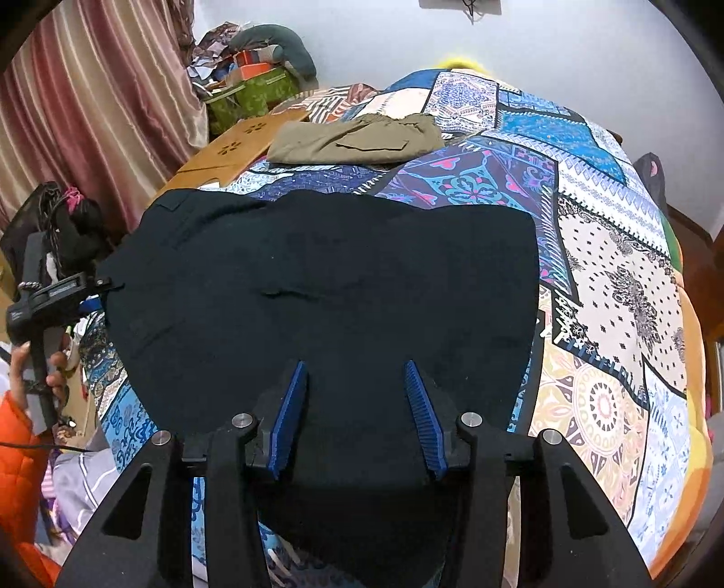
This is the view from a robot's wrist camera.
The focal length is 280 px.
Question: Is point (432, 118) nearer to the point the photo was taken from than the wooden lap tray at (235, 145)?
Answer: yes

Question: distance from camera to point (198, 306)? Reply in plain English.
Answer: Relative to the camera, point (198, 306) sits at a depth of 185 millimeters.

Question: Is point (561, 309) located more distant from the camera compared to point (581, 353)?
Answer: yes

